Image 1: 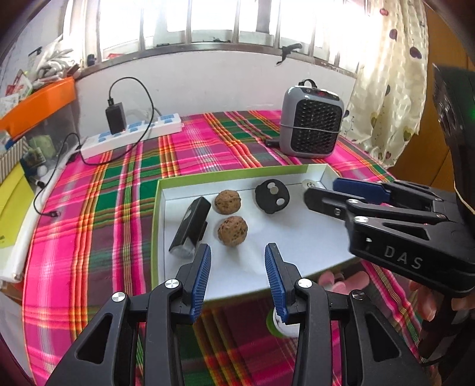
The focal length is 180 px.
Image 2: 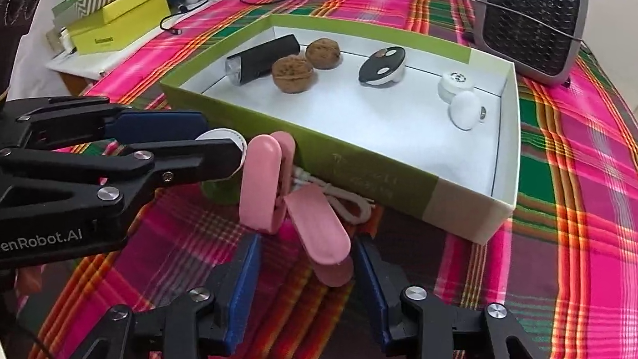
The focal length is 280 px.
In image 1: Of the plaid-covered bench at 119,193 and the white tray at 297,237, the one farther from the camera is the plaid-covered bench.
